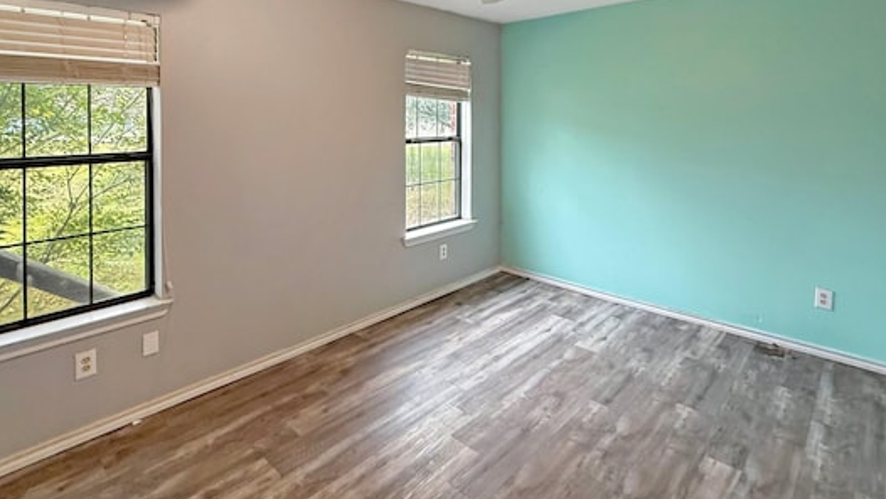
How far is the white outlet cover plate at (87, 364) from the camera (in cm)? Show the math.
Opposite edges: (85, 350), (85, 378)
True span ~ 13.4 cm
Span in the image = 378 - 350 = 28 px
Focal length ~ 530 px
Distance from the camera = focal length * true span / span in the image = 530 * 13.4 / 28 = 253.6 cm
